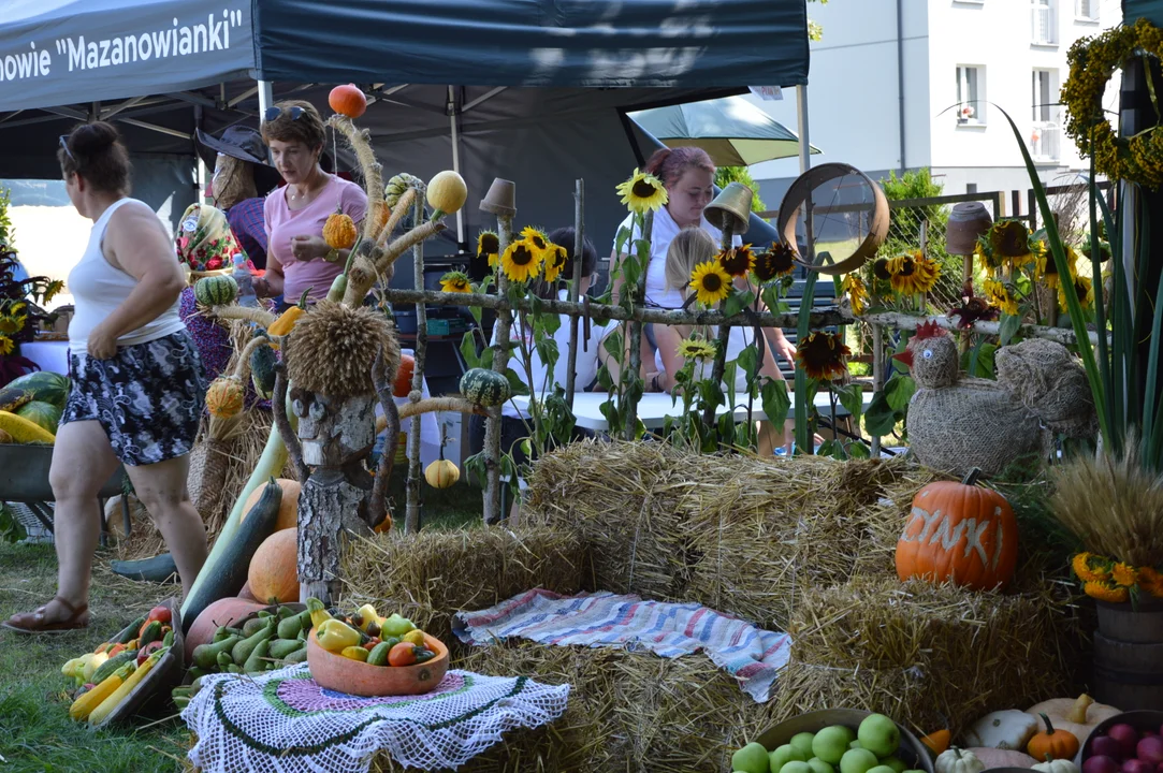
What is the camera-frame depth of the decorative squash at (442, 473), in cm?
392.8
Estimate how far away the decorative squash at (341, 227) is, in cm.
341.4
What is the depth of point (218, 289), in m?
3.672
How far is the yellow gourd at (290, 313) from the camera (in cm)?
335.7
